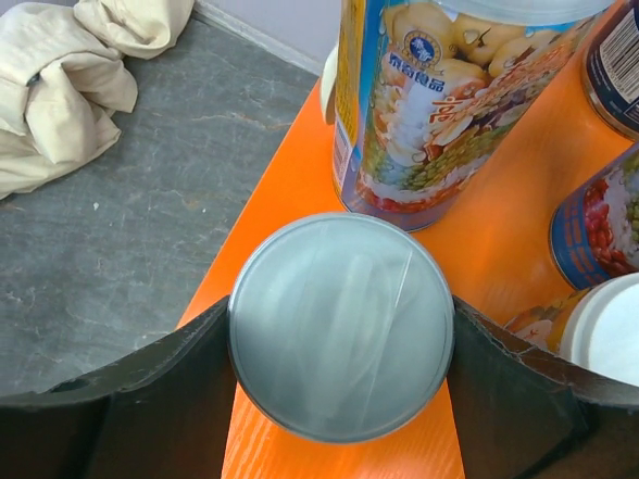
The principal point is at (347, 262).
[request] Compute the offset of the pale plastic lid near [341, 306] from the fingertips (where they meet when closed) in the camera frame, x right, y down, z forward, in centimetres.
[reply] (0.0, -0.3, -2.3)
